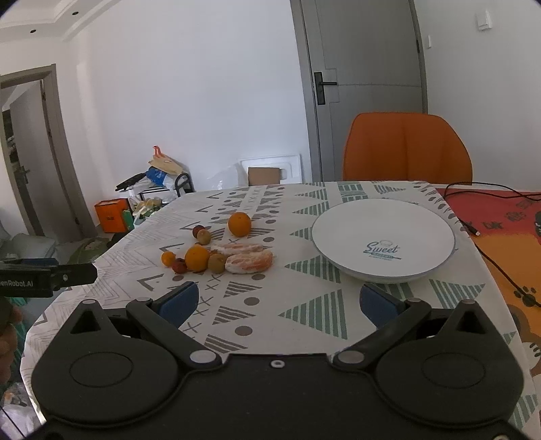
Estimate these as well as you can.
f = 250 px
line length the orange @ (239, 223) to the white plate @ (378, 240) (centimetres): 23.1
the orange @ (239, 223) physical width (centimetres): 4.1
closest to lens, the orange @ (239, 223) or the white plate @ (378, 240): white plate
